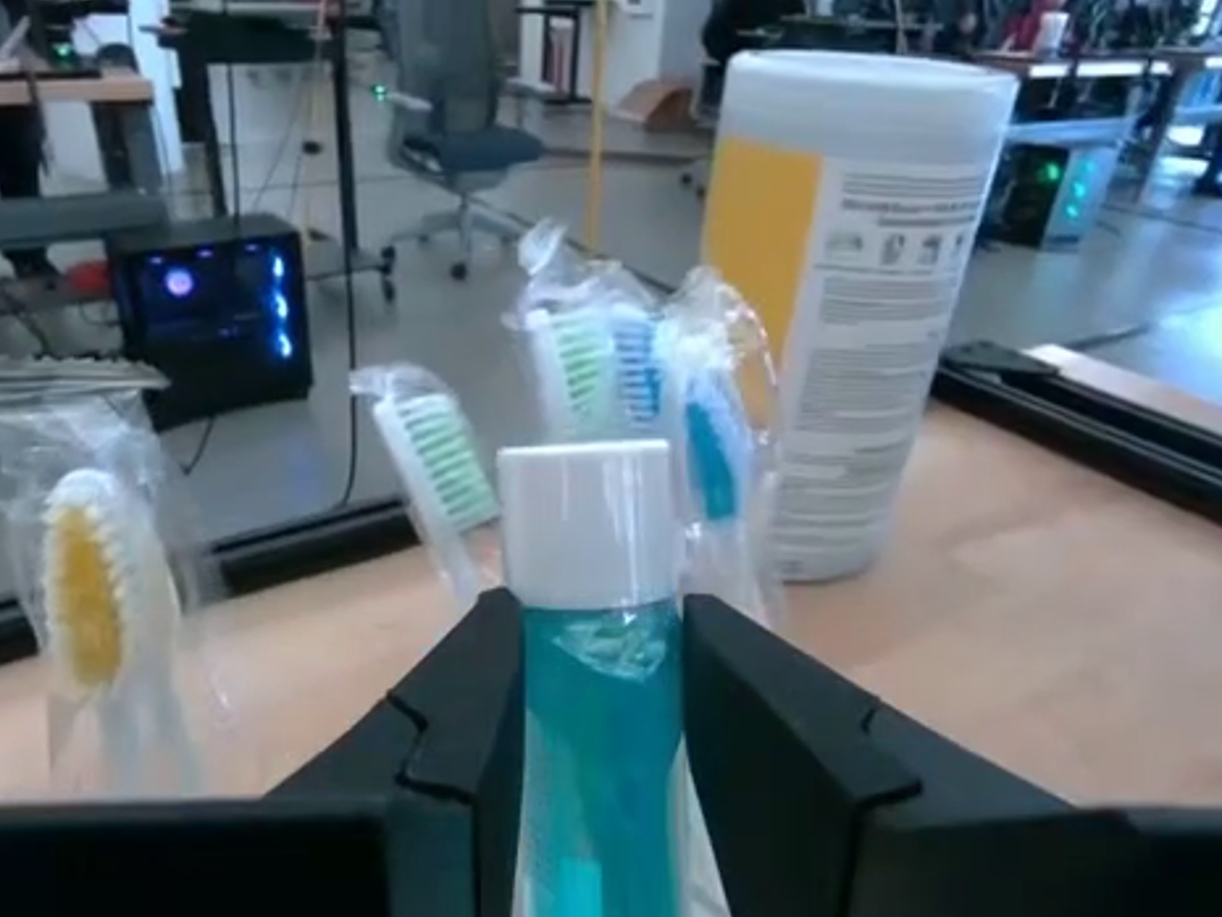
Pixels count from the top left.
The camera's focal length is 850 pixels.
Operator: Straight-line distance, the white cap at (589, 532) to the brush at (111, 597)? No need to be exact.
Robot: 0.07 m
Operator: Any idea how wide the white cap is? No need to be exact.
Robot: 0.02 m
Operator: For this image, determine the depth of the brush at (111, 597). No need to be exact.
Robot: 0.11 m
